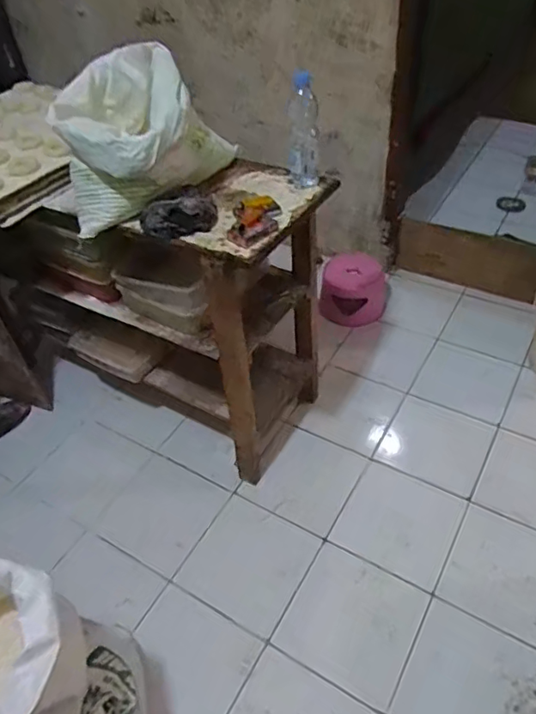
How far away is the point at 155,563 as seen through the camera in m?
1.469

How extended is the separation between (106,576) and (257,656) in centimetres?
45.4

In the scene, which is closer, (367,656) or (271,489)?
(367,656)

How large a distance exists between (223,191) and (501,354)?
3.863ft

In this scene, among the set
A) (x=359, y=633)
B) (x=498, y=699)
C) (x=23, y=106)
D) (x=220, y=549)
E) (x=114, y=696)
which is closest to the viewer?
(x=114, y=696)

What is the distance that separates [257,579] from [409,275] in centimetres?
135.5

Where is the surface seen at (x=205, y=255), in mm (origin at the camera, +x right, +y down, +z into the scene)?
(-129, -211, 1129)

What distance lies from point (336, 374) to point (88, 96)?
1.139 m

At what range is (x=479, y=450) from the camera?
1.657 meters

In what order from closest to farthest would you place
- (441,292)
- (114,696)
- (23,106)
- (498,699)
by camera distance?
(114,696) → (498,699) → (23,106) → (441,292)

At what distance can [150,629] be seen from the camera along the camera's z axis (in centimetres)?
133.8

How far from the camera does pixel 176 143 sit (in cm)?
110.9

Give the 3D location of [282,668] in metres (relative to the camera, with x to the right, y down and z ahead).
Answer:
(0.032, 0.714, 1.249)

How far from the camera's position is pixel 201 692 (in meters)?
1.244

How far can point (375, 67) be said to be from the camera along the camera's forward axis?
188.9 centimetres

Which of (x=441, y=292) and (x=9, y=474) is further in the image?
(x=441, y=292)

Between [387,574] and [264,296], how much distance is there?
30.96 inches

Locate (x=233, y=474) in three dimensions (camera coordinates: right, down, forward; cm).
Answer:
(-10.4, 35.0, 162.8)

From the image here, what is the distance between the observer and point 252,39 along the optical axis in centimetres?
202.0

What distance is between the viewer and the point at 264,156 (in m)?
2.269

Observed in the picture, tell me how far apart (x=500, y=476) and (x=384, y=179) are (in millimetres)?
1191

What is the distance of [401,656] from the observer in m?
1.259

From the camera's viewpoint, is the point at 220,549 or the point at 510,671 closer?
the point at 510,671
